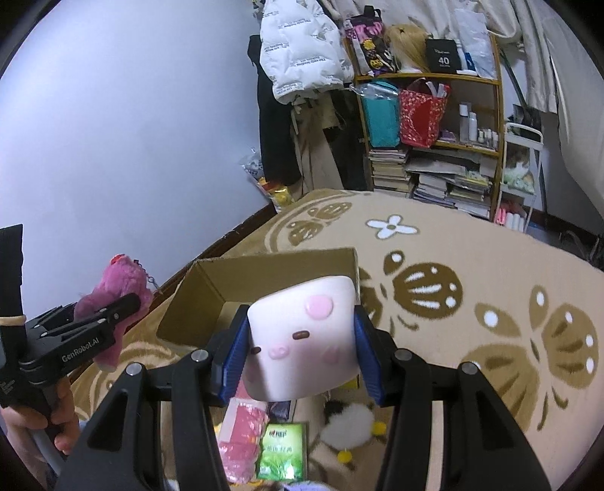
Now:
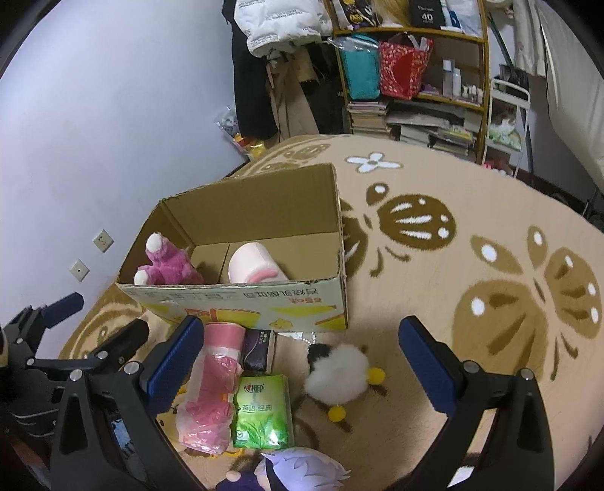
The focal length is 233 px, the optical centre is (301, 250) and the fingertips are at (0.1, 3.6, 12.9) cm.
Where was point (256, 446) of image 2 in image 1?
[275, 478]
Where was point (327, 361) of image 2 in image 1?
[340, 416]
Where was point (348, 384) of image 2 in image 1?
[355, 434]
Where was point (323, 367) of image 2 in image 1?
[336, 421]
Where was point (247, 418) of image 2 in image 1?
[270, 456]
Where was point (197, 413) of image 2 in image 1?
[229, 451]
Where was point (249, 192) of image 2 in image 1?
[279, 265]
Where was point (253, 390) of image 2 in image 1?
[277, 435]
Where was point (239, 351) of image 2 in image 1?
[266, 403]
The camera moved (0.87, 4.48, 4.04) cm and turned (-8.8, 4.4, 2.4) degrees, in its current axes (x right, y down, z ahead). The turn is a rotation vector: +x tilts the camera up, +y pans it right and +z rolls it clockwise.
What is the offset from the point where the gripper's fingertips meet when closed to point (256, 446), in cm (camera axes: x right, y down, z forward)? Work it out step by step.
In image 1: (275, 478)
Lens distortion: too large to triangulate
Estimated depth ≈ 14.6 cm
Right of the camera ≈ -3.9 cm
Down from the camera ≈ 16.9 cm
Offset = (right, down, depth) − fingertips = (-3.9, 16.9, 14.6) − (0.1, 3.6, 12.9) = (-4.0, 13.3, 1.7) cm
Would closing now pinch that exact spot? no
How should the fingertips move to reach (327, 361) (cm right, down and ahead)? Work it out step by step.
In image 1: (340, 416)
Lens distortion: too large to triangulate
Estimated depth ≈ 18.0 cm
Right of the camera ≈ 2.2 cm
Down from the camera ≈ 9.3 cm
Offset = (right, down, depth) − fingertips = (2.2, 9.3, 18.0) − (0.1, 3.6, 12.9) = (2.1, 5.7, 5.1) cm
Would closing now pinch that exact spot? no
